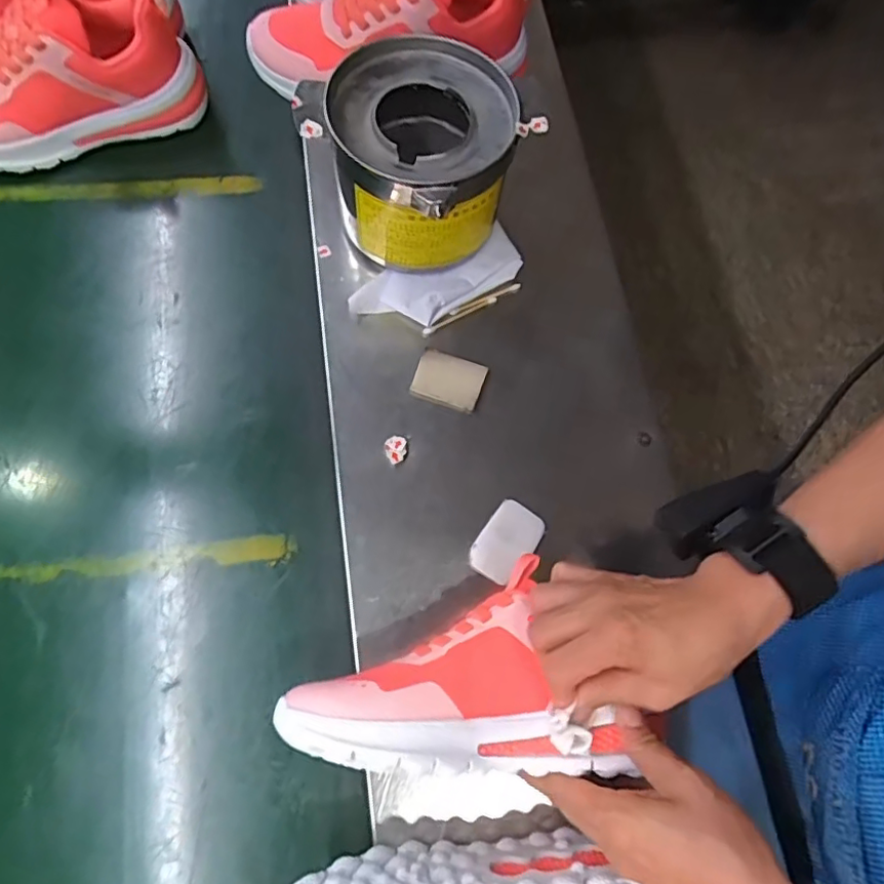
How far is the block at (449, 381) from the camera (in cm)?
48.7
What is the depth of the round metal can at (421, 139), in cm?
48.0
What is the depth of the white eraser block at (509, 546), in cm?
45.0
